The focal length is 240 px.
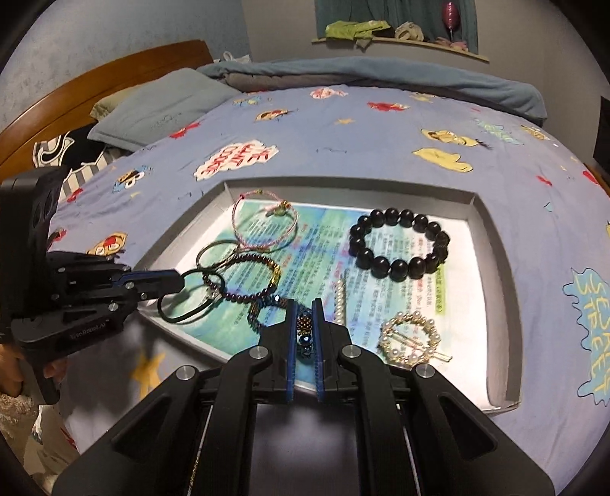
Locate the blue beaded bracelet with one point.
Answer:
(305, 327)

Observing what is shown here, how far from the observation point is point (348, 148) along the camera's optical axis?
0.360 metres

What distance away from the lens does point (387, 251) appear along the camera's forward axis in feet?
0.621

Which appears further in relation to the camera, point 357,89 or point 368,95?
point 357,89

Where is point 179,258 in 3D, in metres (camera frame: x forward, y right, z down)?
(0.227, -0.130, 0.009)

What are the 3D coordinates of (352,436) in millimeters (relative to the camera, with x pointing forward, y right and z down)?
(96, 28, 101)

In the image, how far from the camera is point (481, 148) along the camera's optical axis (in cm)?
32.8

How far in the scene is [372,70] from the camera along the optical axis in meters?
0.784

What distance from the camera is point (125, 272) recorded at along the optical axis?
0.483 ft

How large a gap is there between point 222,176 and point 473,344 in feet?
1.265

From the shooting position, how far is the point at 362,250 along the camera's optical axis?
0.596 feet

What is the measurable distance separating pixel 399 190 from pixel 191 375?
0.220 metres

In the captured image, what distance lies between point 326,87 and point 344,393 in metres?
1.101

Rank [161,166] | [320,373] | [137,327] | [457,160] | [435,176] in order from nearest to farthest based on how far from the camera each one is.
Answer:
[320,373] < [137,327] < [435,176] < [457,160] < [161,166]

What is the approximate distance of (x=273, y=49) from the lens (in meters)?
1.661

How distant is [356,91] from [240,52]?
1.637 m

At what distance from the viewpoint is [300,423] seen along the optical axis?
4.22 inches

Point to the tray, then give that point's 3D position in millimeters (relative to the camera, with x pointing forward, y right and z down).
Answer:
(486, 238), at (152, 154, -10)

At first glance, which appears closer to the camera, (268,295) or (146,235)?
(268,295)
